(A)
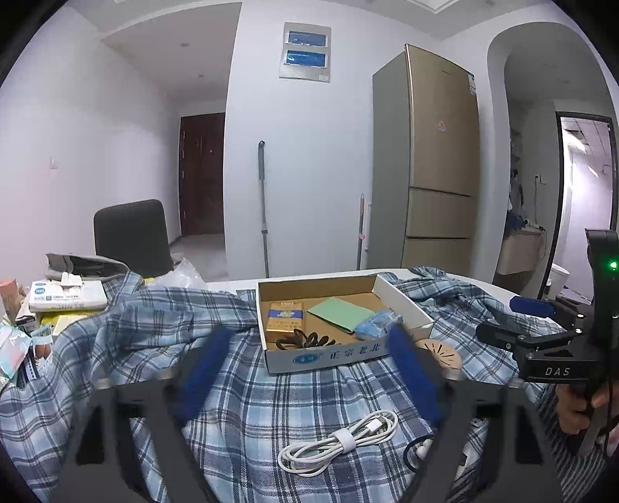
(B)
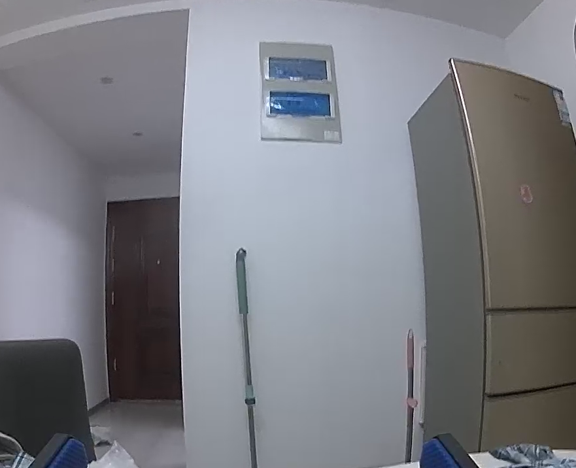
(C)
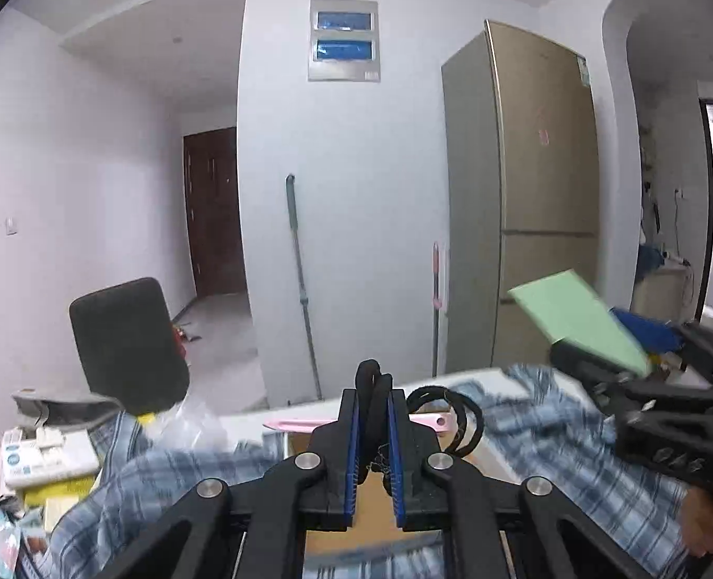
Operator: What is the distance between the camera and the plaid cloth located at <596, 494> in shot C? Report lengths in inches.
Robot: 9.6
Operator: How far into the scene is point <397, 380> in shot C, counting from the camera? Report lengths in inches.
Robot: 64.1
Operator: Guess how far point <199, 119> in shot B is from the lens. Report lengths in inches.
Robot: 62.7
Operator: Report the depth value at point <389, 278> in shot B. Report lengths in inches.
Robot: 60.5
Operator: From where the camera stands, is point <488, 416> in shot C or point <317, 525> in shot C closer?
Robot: point <317, 525> in shot C
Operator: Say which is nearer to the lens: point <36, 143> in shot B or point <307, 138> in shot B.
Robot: point <307, 138> in shot B
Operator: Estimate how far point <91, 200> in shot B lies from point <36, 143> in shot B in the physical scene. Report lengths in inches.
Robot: 47.5
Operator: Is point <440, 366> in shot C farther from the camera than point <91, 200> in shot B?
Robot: No.
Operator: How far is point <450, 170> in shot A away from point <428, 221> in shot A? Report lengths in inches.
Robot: 12.5
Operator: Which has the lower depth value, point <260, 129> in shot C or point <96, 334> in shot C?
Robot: point <96, 334> in shot C
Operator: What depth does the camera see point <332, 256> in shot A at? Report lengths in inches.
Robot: 63.1
